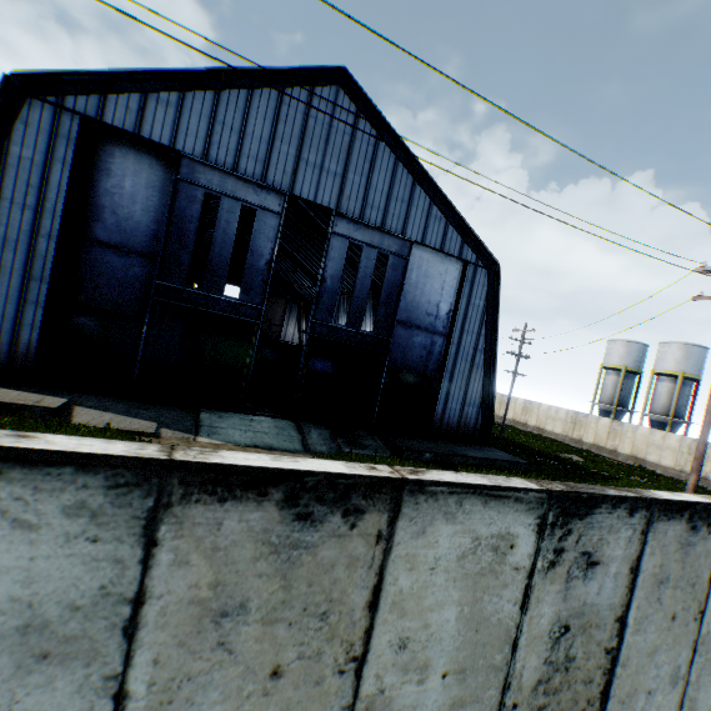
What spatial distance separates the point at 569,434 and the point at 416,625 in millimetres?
45206

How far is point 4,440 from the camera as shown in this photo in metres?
1.63

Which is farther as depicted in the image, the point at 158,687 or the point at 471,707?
the point at 471,707

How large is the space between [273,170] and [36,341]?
1210 cm

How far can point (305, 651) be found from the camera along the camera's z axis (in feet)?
6.94

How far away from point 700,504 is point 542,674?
211 centimetres

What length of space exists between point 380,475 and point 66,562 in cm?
146

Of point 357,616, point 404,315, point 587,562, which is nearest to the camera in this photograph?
point 357,616

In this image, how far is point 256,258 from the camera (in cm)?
1884

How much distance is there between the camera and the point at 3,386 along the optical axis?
1493cm

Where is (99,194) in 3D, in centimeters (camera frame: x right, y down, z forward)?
(-1036, -652, 1702)

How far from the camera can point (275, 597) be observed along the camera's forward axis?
6.66 ft

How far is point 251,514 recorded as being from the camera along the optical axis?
6.41 ft

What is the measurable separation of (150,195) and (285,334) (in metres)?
49.5

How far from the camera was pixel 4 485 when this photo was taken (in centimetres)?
159

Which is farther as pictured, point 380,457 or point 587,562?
point 380,457

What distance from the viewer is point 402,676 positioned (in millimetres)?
2370

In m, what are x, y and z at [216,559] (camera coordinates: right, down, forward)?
(-0.66, 0.98, 1.91)

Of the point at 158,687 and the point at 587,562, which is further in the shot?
the point at 587,562

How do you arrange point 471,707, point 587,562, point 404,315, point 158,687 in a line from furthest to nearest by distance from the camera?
point 404,315
point 587,562
point 471,707
point 158,687

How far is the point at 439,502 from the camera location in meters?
2.37

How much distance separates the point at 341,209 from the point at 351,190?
3.63 ft

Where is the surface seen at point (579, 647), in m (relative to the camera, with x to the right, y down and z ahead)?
(1.77, 2.31, 2.99)
